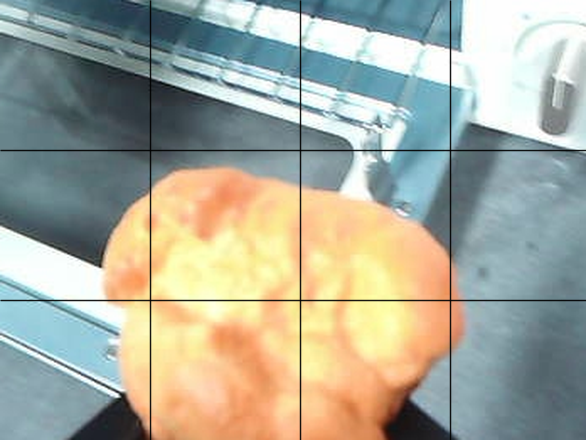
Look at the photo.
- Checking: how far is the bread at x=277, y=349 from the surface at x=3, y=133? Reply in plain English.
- The Euclidean distance from the bread at x=277, y=349 to the surface at x=3, y=133 measures 33.0 cm.
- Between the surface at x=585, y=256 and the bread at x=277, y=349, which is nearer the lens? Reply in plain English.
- Depth-wise, of the bread at x=277, y=349 and the surface at x=585, y=256, the nearer is the bread at x=277, y=349.
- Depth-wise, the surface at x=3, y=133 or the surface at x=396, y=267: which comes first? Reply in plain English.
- Of the surface at x=396, y=267 and the surface at x=3, y=133, the one nearer the lens is the surface at x=396, y=267.
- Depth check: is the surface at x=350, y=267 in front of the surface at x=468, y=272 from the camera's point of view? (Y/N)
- Y
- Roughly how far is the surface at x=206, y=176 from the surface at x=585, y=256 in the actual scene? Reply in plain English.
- The segment joining the surface at x=206, y=176 and the surface at x=585, y=256 has a length of 23.7 cm.
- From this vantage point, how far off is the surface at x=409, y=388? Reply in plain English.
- Looking through the camera, the surface at x=409, y=388 is about 9.6 cm away.
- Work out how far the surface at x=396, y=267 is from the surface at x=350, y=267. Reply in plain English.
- As the crow flies, the surface at x=396, y=267 to the surface at x=350, y=267 is 0.6 cm.
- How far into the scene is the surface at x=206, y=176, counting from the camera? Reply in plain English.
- The estimated depth of the surface at x=206, y=176 from the camera is 10.7 cm.
